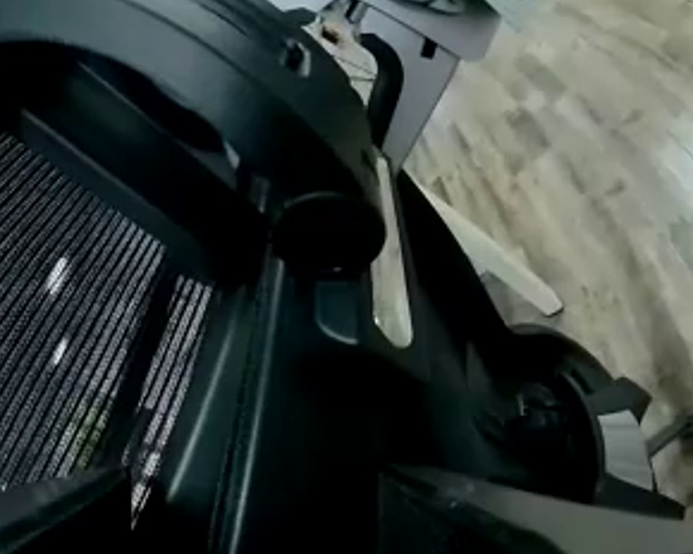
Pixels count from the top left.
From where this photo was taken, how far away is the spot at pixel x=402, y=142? Approximately 7.6 inches.
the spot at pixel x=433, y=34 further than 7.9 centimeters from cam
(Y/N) Y.
